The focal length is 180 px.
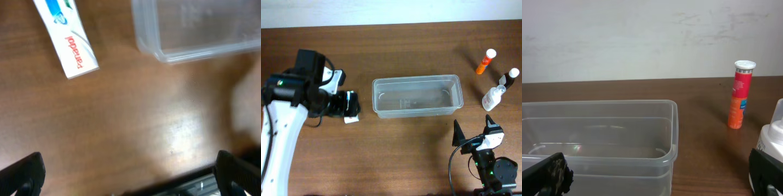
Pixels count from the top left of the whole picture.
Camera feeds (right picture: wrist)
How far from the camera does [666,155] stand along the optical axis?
19.9cm

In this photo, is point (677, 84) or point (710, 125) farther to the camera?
point (677, 84)

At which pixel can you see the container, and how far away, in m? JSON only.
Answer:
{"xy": [663, 177], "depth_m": 0.210}

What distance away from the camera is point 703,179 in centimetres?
27.5

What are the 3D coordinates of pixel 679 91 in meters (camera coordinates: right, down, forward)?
(0.083, -0.021, 0.545)

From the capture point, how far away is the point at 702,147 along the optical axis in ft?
1.088

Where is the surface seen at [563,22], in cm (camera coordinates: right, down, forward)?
(-29.8, -25.1, 58.4)

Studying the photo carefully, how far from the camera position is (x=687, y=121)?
0.405 m

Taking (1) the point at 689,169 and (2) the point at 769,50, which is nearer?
(1) the point at 689,169

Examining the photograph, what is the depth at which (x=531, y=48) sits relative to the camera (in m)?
0.639

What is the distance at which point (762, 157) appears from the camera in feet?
0.261

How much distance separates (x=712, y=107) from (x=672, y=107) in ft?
0.719

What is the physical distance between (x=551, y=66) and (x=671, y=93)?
0.476 metres

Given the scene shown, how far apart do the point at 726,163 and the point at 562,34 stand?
62.7 centimetres

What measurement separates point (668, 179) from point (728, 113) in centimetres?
26.7

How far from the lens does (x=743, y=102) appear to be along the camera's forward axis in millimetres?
341

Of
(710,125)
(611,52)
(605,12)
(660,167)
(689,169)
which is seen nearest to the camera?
(660,167)

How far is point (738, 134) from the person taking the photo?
0.357 meters
